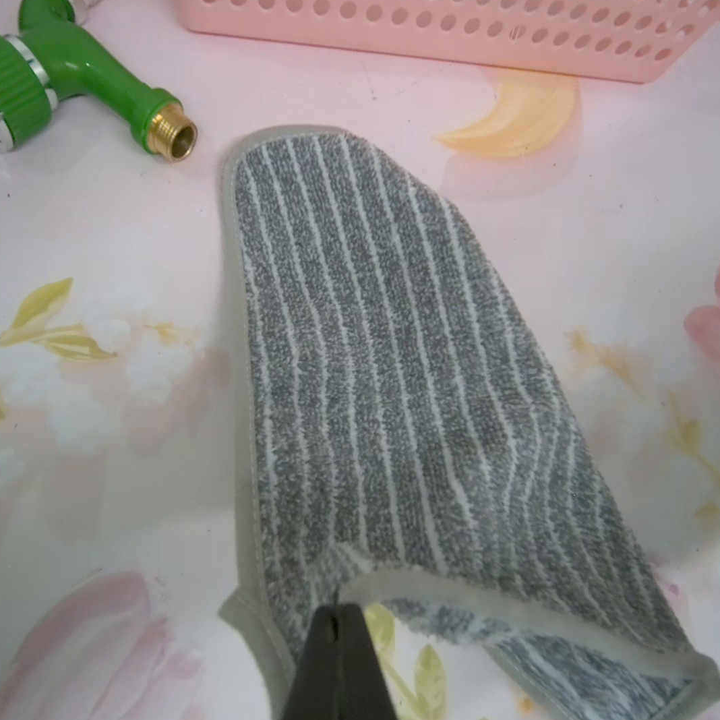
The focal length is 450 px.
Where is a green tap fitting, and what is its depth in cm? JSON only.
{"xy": [3, 79], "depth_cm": 18.7}
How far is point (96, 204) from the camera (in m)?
0.216
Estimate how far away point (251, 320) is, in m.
0.212
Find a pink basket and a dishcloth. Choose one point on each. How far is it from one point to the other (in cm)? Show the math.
Pink basket: at (605, 28), depth ≈ 26.4 cm
Dishcloth: at (452, 470), depth ≈ 20.4 cm
Offset across the image ≈ 25.2 cm
Depth offset = 26.4 - 20.4 = 6.0 cm
Straight-line distance = √(offset across the image² + depth offset²) = √(25.2² + 6.0²) = 25.9 cm
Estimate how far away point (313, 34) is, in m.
0.254
